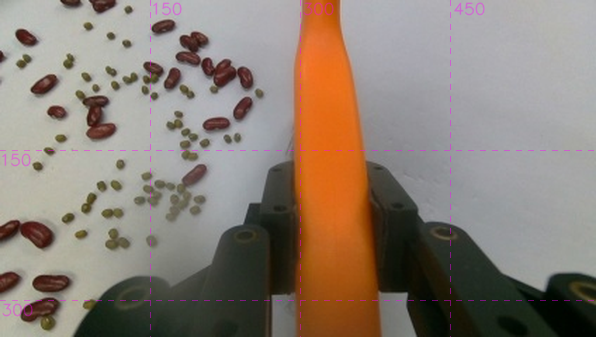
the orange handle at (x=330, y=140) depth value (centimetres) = 8.0
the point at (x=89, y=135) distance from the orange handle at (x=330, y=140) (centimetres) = 15.9
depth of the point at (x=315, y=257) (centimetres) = 7.5
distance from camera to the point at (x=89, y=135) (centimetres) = 17.4
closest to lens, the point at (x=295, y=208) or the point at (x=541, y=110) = point at (x=295, y=208)
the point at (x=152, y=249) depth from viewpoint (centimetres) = 15.0
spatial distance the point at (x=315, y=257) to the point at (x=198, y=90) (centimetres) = 15.1
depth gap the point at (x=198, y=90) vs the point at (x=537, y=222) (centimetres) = 3.6
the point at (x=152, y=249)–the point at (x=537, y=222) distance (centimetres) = 19.4
